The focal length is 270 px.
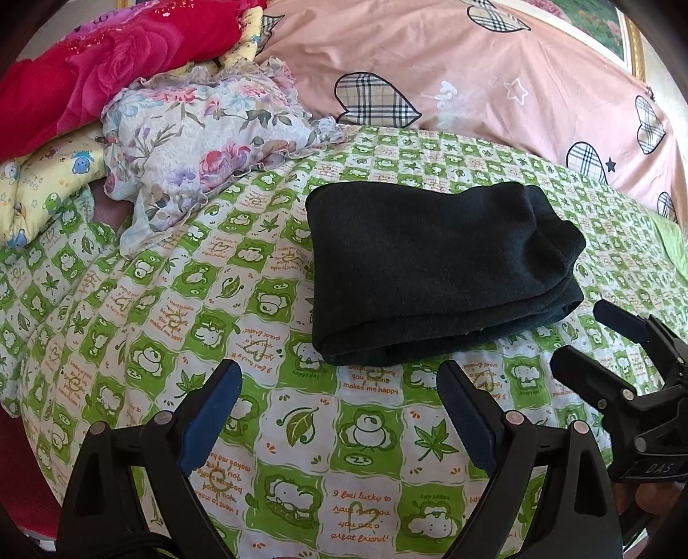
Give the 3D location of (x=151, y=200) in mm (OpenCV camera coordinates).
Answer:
(-228, -108, 251)

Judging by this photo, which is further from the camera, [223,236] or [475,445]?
[223,236]

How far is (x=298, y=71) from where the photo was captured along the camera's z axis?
0.435 m

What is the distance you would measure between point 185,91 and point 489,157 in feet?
1.737

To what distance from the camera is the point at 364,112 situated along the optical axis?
46.6 cm

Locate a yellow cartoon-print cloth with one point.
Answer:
[38, 181]

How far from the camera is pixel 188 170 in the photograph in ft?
0.888

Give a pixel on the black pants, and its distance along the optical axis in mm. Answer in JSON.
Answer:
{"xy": [434, 270], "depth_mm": 147}

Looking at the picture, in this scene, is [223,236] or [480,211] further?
[223,236]

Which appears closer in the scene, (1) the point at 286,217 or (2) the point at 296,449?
(2) the point at 296,449

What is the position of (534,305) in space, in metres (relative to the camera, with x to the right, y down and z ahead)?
(0.134, 0.012, 0.146)

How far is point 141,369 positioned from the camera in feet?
0.460

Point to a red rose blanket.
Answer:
[107, 64]

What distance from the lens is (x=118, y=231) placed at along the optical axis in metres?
0.280

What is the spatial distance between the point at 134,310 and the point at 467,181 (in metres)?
0.451

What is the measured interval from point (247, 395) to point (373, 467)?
3.42 inches

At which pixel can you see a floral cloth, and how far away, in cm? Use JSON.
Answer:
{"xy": [206, 142], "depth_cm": 29.6}

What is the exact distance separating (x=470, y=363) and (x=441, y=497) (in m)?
0.094

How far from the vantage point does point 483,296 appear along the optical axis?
0.452ft

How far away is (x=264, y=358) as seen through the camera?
17.0 cm

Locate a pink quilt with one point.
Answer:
[494,72]

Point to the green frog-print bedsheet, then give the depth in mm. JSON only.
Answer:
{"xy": [361, 434], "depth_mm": 133}

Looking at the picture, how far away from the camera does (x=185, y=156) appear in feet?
0.875
